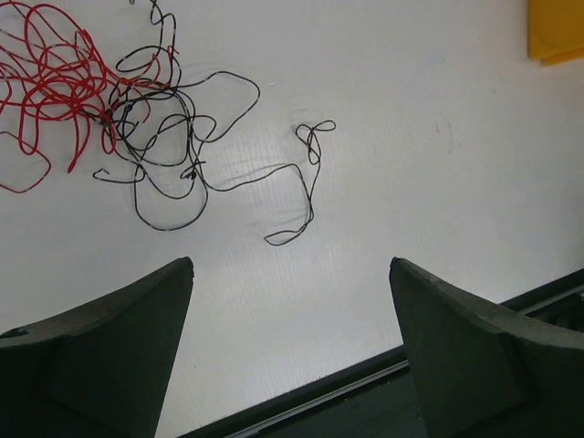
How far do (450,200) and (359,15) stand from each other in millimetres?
214

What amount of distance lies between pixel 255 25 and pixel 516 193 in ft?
1.159

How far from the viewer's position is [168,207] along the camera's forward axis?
0.306 meters

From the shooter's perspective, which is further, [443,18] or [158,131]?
[443,18]

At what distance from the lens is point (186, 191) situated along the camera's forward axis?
0.309 meters

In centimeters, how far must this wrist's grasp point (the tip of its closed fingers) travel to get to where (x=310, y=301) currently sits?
22.6

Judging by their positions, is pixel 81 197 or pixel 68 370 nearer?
pixel 68 370

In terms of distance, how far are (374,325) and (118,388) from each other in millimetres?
344

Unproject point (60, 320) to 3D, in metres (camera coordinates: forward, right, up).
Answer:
(0.082, -0.054, -0.022)

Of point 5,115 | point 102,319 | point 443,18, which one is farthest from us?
point 443,18

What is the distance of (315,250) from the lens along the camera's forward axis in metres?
0.358

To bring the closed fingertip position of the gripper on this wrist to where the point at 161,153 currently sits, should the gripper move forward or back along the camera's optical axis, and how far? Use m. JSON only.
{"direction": "forward", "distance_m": 0.148}

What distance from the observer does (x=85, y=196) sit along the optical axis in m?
0.285

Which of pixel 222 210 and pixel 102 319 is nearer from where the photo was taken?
pixel 102 319

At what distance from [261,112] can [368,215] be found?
0.486 feet

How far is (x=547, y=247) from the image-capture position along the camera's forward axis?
46.3 centimetres

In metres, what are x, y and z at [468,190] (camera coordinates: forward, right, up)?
(0.405, 0.198, 0.039)

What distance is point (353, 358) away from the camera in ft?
1.297

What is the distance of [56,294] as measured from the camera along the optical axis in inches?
11.44

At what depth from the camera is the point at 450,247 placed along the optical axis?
1.350 feet

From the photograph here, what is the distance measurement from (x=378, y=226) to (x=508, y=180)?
18.2 cm

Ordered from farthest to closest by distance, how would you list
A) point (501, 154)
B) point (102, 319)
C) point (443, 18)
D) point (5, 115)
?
point (501, 154) > point (443, 18) > point (5, 115) > point (102, 319)

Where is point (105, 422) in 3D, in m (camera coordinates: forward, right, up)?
(0.082, -0.044, -0.046)

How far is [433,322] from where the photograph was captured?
0.341 ft

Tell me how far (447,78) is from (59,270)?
40.7 centimetres

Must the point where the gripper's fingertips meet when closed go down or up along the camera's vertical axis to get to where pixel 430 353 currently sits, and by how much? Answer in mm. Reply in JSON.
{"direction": "down", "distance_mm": 22}

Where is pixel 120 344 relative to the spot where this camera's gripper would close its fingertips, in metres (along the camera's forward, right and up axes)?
(-0.061, -0.042, -0.013)
